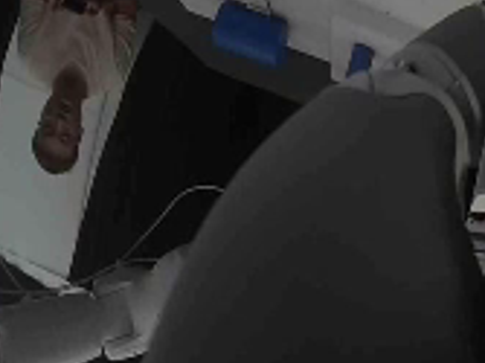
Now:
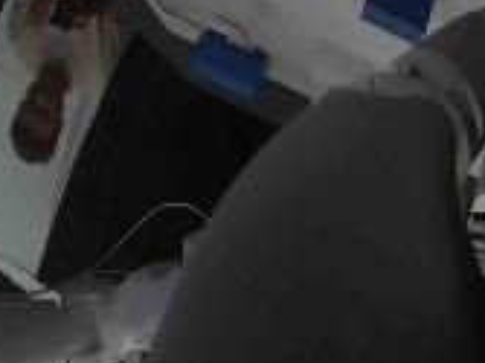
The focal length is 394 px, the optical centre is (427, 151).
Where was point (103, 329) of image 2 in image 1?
[136, 316]
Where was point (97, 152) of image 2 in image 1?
[120, 148]
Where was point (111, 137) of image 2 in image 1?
[134, 133]
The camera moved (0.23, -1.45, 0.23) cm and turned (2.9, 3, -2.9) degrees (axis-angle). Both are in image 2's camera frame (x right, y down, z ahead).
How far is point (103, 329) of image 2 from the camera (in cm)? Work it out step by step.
In image 1: (136, 316)
Lens distortion: too large to triangulate
Depth ≈ 43.7 cm
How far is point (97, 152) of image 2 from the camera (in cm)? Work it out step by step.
In image 1: (120, 148)
Lens distortion: too large to triangulate
Depth ≈ 137.6 cm
